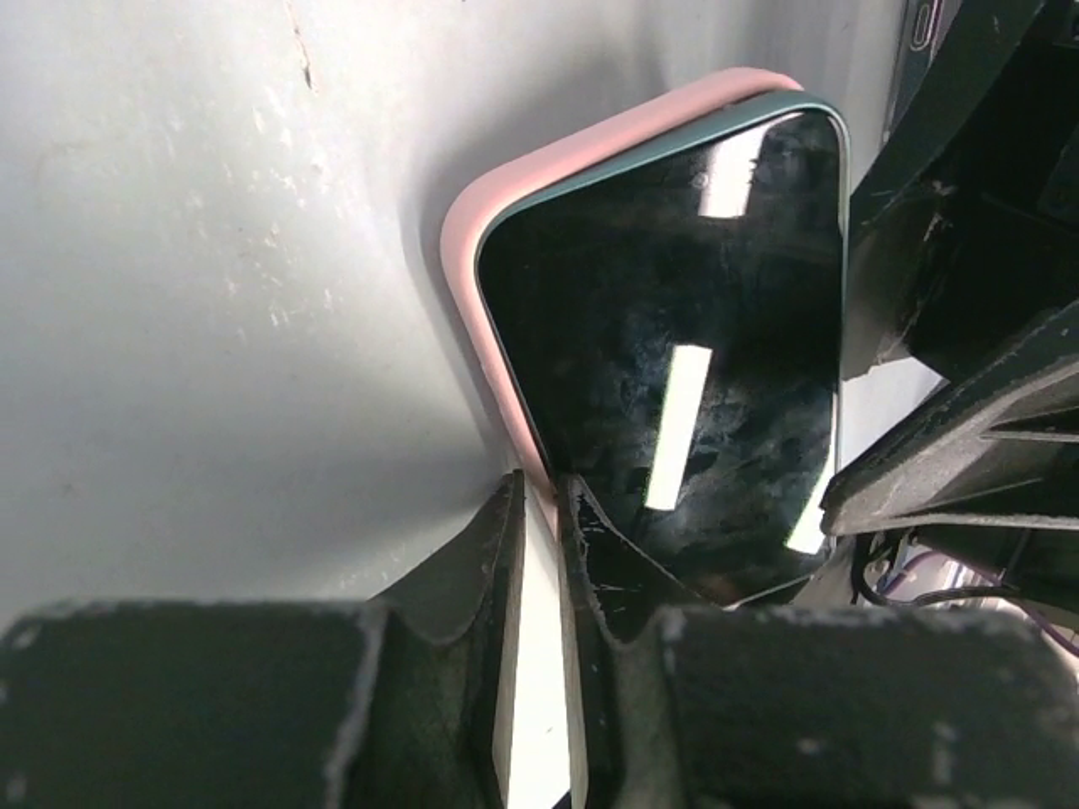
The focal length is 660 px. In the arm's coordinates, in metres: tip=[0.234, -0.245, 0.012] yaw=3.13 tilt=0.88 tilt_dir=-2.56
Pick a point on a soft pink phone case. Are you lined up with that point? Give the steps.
Soft pink phone case: pixel (619, 133)
Where the gripper would land if lowered straight down: (512, 474)
Offset right in the picture ≈ 0.009 m
Offset up in the picture ≈ 0.074 m
Picture right, in the arm's axes = (cos(yaw), sin(yaw)) = (cos(3.13), sin(3.13)) = (-1.000, 0.012)
Picture up, in the arm's axes = (-sin(yaw), cos(yaw)) = (-0.012, -1.000)
Move = offset right × picture right + offset up × picture up = 0.009 × (-1.000, 0.012) + 0.074 × (-0.012, -1.000) = (-0.010, -0.074) m
Target = tip + move = (0.234, -0.245) + (-0.010, -0.074) = (0.224, -0.319) m
Distance to move = √((-0.010)² + (-0.074)²) = 0.075 m
Lined up (within 0.02 m)? 0.075 ≥ 0.02, so no
